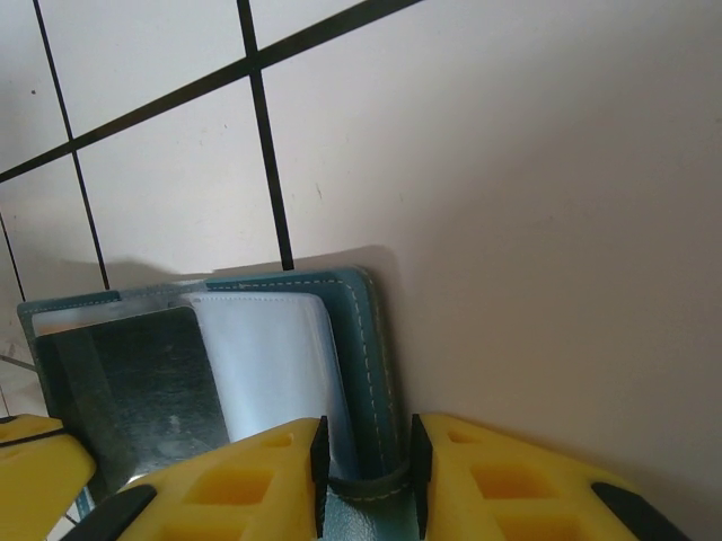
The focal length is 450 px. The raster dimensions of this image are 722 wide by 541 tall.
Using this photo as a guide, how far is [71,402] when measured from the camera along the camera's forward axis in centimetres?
13.9

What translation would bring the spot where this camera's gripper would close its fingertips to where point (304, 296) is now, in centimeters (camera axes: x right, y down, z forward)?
(-1.4, -3.0, 0.3)

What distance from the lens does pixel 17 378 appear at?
268mm

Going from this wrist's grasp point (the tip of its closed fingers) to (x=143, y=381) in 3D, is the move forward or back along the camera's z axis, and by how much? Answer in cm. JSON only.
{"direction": "forward", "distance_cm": 3.9}

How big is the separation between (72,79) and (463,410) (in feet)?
0.53

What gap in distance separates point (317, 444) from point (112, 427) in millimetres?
92

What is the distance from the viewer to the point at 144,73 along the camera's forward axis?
0.403 feet

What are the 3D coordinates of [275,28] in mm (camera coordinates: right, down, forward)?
(-18, -51, 92)

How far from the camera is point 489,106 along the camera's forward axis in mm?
71

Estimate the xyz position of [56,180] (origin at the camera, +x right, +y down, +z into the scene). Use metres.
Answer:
(-0.119, -0.037, 0.173)

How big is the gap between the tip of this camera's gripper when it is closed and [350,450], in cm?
0.7

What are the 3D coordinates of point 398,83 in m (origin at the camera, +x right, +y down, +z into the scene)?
(0.007, -0.034, 0.079)

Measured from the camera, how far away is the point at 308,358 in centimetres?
10.0

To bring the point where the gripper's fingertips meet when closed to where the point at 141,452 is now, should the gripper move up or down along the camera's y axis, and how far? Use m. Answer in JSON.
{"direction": "down", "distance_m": 0.021}

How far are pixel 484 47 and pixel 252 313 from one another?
0.250ft

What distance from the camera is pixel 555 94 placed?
0.07 meters

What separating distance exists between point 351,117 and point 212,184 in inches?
1.88

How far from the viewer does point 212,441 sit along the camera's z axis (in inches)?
5.19

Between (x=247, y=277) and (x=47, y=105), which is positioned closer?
(x=247, y=277)

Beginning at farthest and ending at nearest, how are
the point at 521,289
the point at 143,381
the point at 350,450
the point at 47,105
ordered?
the point at 47,105, the point at 143,381, the point at 350,450, the point at 521,289

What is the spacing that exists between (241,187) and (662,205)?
0.09 meters

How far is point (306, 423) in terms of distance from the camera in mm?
85

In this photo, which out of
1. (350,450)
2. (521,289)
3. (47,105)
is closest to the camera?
(521,289)

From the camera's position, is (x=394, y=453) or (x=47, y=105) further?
(x=47, y=105)

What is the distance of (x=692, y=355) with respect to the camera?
0.203 feet

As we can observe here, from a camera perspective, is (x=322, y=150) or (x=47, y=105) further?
(x=47, y=105)
